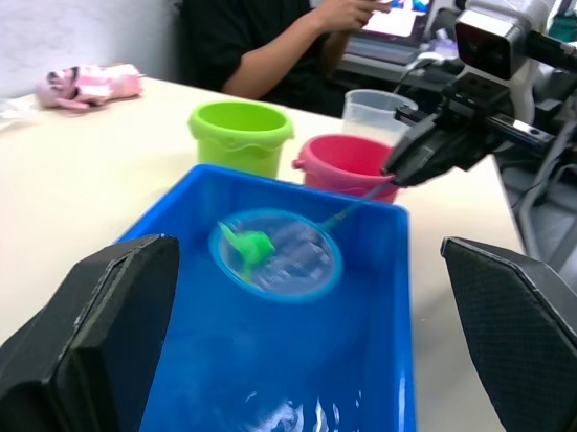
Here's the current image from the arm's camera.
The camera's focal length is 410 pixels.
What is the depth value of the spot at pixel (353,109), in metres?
It's roughly 0.56 m from the lens.
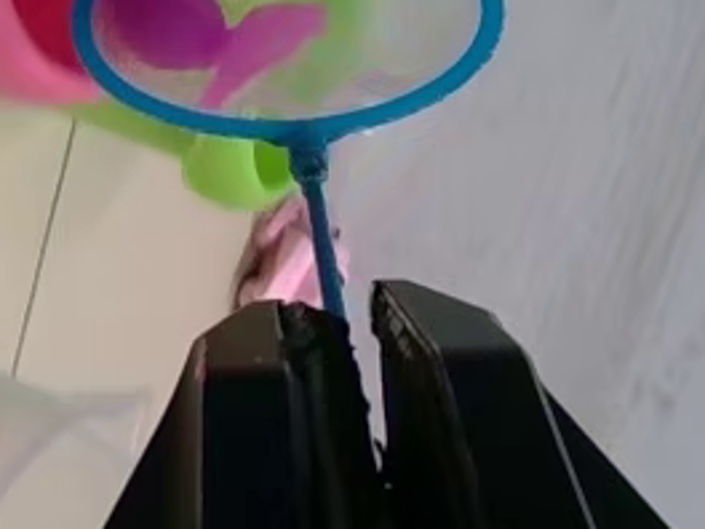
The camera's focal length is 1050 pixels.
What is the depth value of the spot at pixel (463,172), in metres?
It's roughly 0.71 m from the lens.
